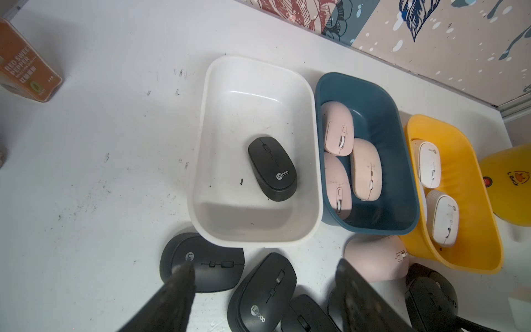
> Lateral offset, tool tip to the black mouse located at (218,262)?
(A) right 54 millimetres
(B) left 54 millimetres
(B)
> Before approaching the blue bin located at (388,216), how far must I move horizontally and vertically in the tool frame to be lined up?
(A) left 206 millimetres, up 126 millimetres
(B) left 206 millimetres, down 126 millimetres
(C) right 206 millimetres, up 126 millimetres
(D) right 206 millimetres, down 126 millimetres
(D)
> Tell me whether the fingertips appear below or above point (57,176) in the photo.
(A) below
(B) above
(A)
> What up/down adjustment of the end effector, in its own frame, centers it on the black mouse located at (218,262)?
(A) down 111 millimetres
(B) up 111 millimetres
(A)
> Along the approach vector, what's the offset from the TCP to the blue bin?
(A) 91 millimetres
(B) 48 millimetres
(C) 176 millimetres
(C)
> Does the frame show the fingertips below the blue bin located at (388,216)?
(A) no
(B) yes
(B)
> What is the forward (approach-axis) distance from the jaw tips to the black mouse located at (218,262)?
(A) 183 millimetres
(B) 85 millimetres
(B)
